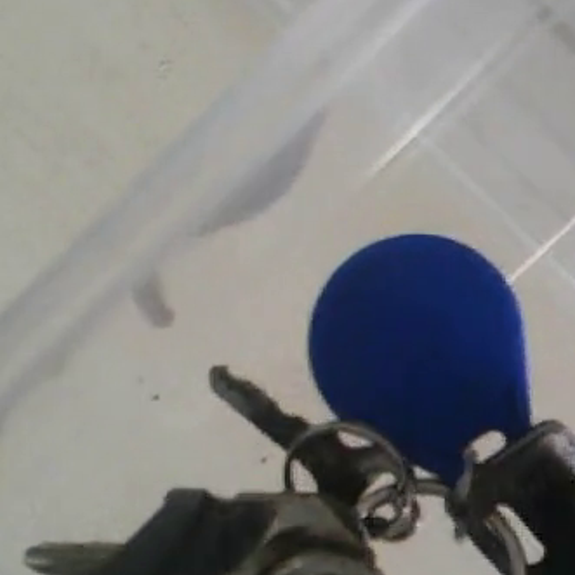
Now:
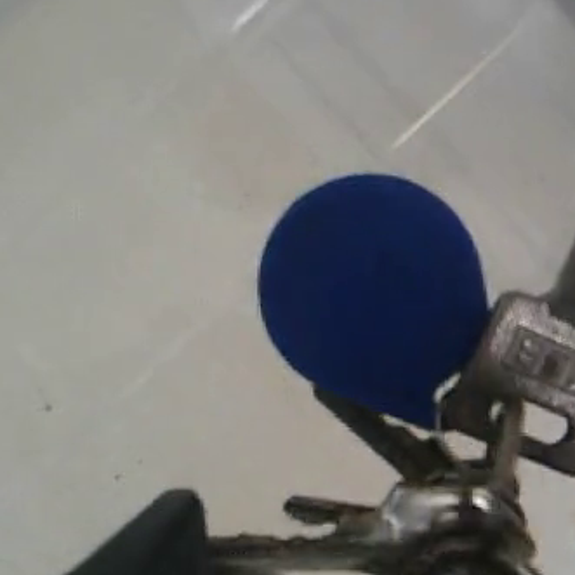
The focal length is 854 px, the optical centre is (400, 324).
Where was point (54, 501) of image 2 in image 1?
out of view
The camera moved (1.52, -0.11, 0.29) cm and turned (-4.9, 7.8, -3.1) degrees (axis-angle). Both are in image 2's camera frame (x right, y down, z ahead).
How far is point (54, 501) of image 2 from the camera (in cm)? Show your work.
Same point in image 1: out of view, so can't triangulate
Depth ≈ 26.1 cm
